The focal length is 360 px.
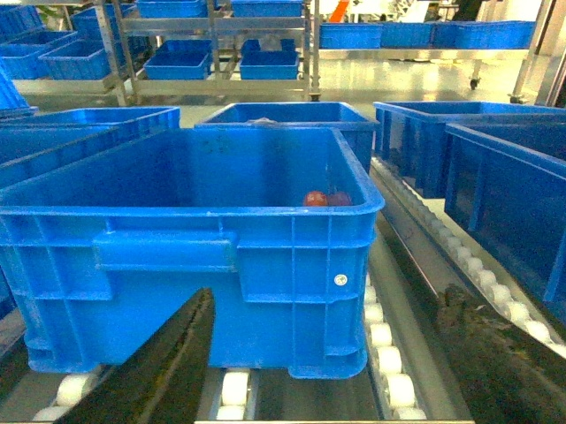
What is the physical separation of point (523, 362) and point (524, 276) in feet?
1.55

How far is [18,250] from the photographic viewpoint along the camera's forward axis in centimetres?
27.2

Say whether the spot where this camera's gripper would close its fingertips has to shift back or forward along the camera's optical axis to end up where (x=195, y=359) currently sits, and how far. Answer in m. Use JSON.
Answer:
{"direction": "back", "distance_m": 0.022}

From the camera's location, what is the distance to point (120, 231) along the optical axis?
0.859 feet

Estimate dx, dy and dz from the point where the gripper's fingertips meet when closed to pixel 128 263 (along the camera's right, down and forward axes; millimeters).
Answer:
(-126, 10, 158)

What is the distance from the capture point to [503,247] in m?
0.51

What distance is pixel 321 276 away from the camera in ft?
0.91

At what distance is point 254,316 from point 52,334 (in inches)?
7.06

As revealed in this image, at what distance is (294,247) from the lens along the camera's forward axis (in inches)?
10.19

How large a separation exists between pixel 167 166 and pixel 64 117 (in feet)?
1.87

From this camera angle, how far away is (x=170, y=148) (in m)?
0.65

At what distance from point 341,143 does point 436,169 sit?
0.992ft

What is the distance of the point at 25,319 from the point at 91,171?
18.3 centimetres

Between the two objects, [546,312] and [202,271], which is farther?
[546,312]

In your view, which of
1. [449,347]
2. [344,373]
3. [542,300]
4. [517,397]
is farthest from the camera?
[542,300]

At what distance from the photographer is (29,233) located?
0.882 feet

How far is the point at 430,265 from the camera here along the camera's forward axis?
0.47 metres

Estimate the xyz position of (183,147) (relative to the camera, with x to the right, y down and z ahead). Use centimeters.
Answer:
(-19.4, -13.3, 65.8)

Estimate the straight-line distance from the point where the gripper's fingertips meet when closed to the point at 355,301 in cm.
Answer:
19.9

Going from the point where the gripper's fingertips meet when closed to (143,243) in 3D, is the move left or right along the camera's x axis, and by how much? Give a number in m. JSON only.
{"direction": "left", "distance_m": 0.112}

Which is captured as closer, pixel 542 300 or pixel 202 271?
pixel 202 271

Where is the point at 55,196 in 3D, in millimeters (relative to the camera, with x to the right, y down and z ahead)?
(-238, -23, 359)

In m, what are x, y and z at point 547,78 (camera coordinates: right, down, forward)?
(0.725, -0.395, 0.978)

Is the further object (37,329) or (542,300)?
(542,300)

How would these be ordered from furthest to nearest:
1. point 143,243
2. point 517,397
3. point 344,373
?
point 344,373
point 143,243
point 517,397

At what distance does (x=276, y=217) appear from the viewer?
0.25 meters
